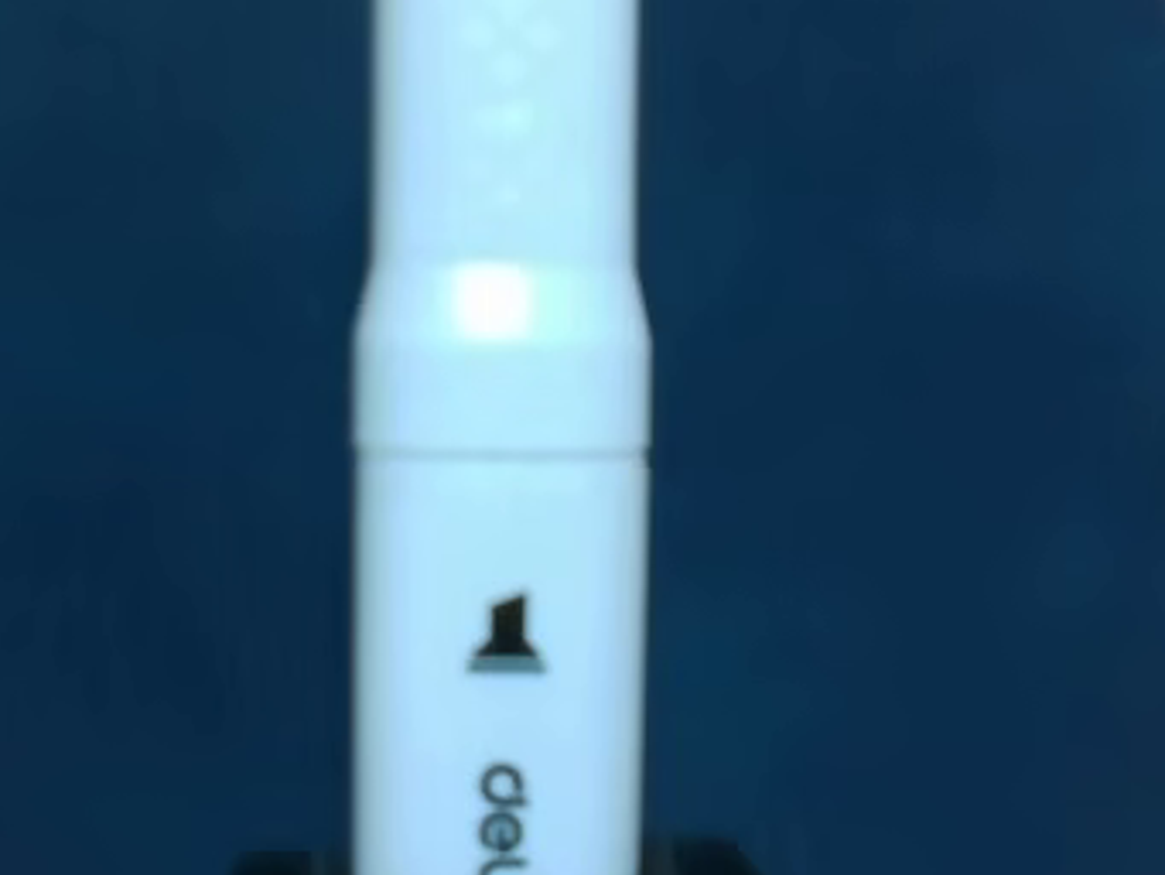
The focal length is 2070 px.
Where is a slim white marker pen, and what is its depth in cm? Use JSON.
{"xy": [503, 350], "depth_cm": 10.0}
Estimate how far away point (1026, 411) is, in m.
0.147
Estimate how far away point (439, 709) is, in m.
0.102
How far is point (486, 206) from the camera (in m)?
0.100
